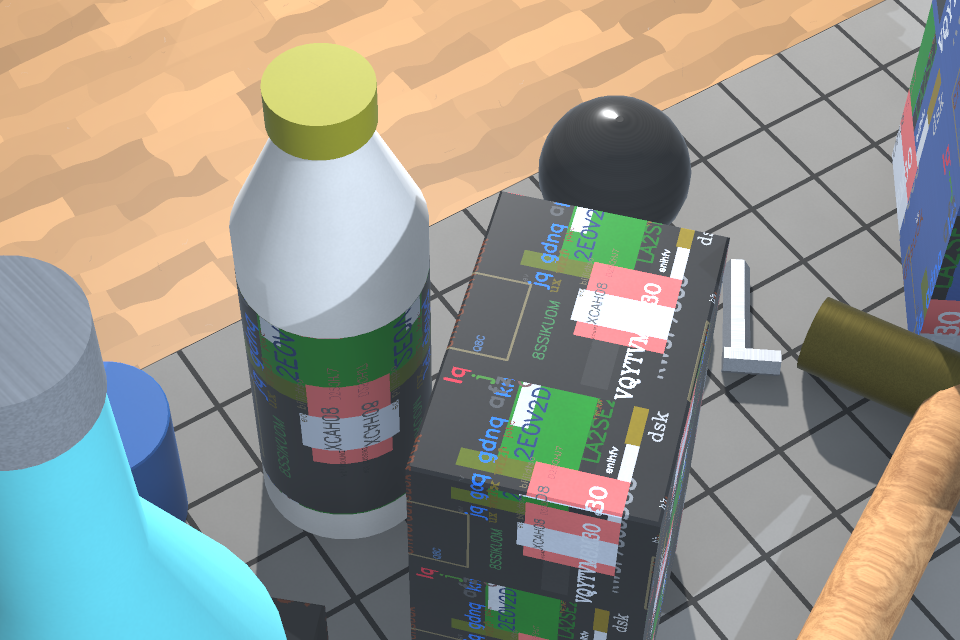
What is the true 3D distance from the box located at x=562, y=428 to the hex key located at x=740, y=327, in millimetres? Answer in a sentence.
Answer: The vector from the box located at x=562, y=428 to the hex key located at x=740, y=327 has a length of 219 mm.
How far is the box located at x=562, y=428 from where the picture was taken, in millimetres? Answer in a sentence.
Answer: The box located at x=562, y=428 appears at a camera distance of 468 mm.
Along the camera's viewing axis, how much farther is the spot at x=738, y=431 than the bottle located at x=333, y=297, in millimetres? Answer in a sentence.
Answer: Depth-wise, the spot at x=738, y=431 exceeds the bottle located at x=333, y=297 by 126 mm.
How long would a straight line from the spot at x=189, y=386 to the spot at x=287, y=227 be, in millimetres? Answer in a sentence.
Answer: The spot at x=287, y=227 lies at a distance from the spot at x=189, y=386 of about 158 mm.
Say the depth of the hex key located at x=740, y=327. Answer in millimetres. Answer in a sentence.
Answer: The distance from the camera to the hex key located at x=740, y=327 is 675 mm.
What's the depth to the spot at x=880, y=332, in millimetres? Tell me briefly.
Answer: The spot at x=880, y=332 is at a depth of 651 mm.
